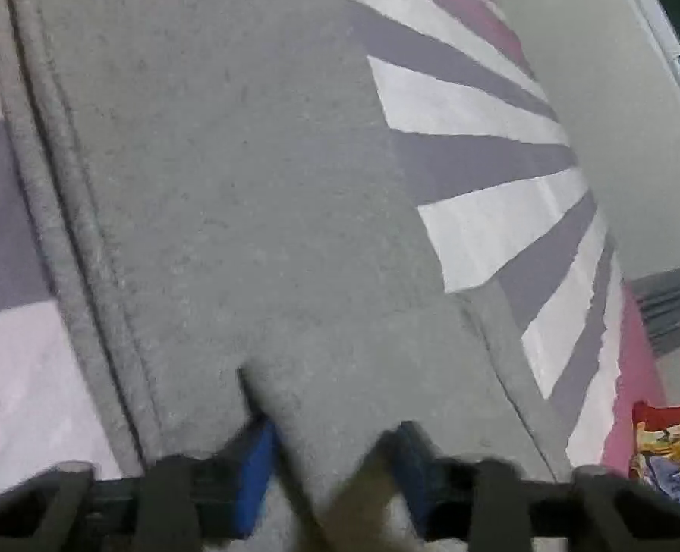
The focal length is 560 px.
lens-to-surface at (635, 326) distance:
100.9 centimeters
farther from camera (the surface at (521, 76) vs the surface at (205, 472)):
the surface at (521, 76)
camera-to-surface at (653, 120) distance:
173.1 centimeters
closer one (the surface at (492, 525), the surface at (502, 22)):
the surface at (492, 525)
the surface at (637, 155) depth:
178.6 centimeters
